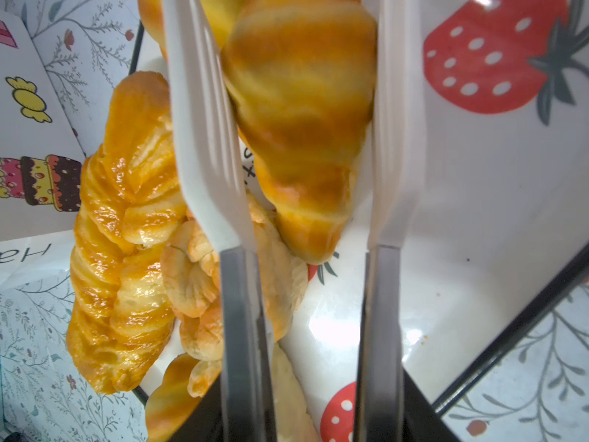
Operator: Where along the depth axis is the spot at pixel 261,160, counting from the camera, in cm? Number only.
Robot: 9.3
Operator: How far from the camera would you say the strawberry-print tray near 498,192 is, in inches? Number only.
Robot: 4.1
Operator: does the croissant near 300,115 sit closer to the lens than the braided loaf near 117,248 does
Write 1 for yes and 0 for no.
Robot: 1
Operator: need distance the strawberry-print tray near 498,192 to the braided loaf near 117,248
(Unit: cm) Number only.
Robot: 24.2
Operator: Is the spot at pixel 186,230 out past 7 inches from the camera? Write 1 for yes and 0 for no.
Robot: 0
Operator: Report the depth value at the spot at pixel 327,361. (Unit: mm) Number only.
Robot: 158
